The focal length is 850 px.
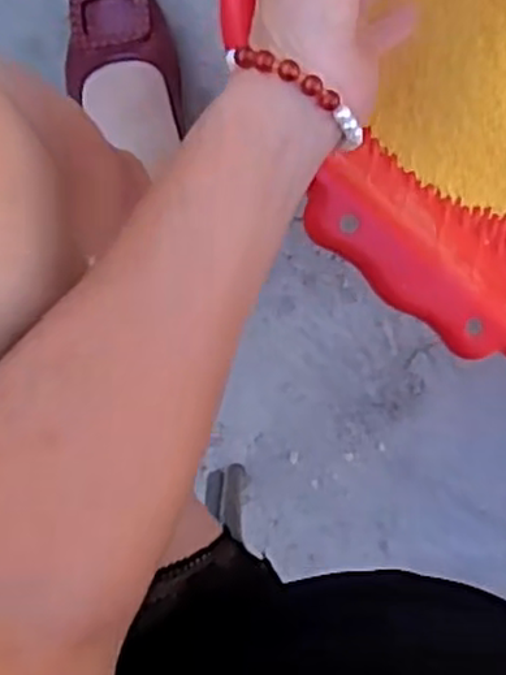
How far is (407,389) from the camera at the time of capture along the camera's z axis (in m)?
0.744

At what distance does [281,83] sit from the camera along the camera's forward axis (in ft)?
0.992

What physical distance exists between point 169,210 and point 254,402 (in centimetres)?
46.2

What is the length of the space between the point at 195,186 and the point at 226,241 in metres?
0.022

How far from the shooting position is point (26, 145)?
0.302 metres

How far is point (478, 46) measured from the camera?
507mm

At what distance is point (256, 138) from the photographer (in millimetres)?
301

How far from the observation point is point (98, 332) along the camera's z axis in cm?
28.6

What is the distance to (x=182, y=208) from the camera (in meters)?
0.300

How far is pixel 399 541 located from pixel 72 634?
21.24 inches

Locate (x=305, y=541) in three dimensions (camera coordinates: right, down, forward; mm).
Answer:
(48, 174, 768)

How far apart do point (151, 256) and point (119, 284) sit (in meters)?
0.014

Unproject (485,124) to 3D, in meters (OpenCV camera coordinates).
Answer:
(0.148, -0.135, 0.518)

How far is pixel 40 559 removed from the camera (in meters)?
0.266

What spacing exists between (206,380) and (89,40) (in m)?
0.434

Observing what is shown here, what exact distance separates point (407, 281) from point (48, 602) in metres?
0.253

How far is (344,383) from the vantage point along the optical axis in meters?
0.741

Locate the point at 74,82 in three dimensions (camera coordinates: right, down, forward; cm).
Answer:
(-13.7, -19.8, 66.4)
